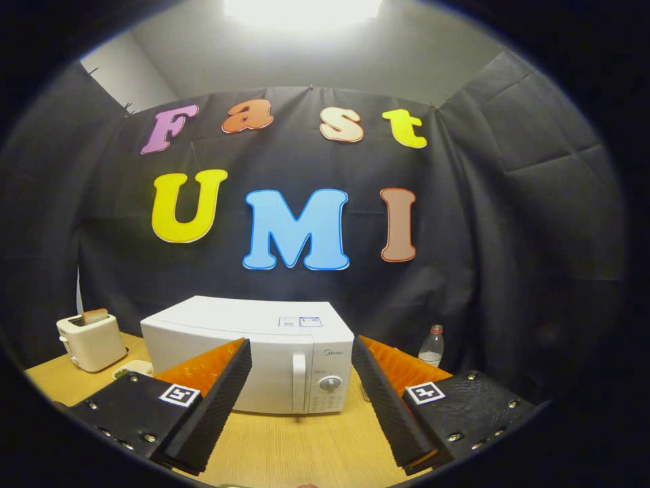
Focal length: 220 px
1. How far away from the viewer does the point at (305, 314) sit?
0.427 metres
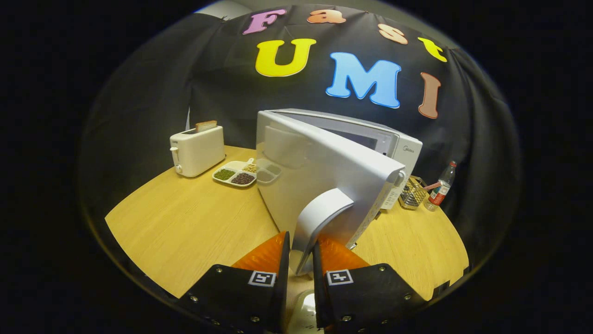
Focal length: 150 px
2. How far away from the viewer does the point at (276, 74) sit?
0.573 metres
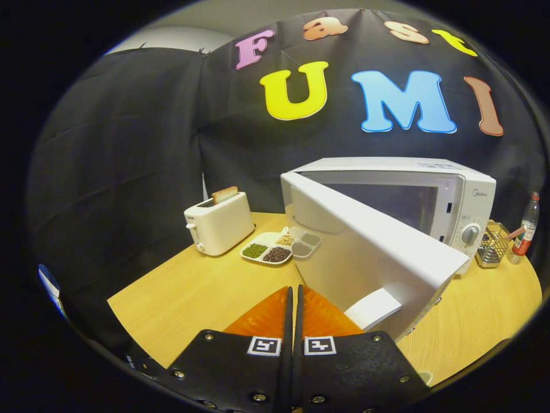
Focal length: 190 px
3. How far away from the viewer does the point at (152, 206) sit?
0.742 metres
